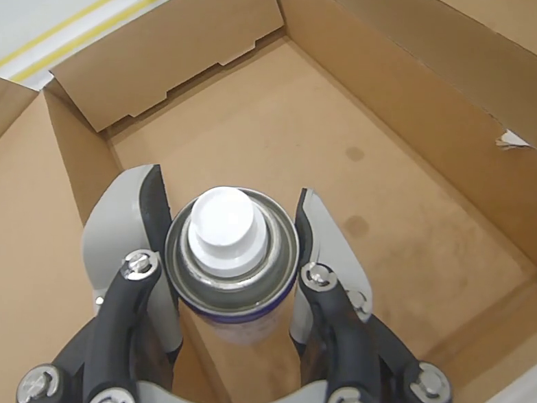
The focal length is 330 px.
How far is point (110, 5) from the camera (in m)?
1.99
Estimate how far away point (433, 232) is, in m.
0.21
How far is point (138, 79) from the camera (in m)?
0.29
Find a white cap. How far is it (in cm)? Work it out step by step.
Location: (227, 226)
Edge pixels: (227, 187), (227, 277)
Span in the image = 277 − 187 = 90 px
Actual span ≈ 2.7 cm
Depth = focal length × actual span ÷ span in the image = 330 × 2.7 ÷ 90 = 9.9 cm
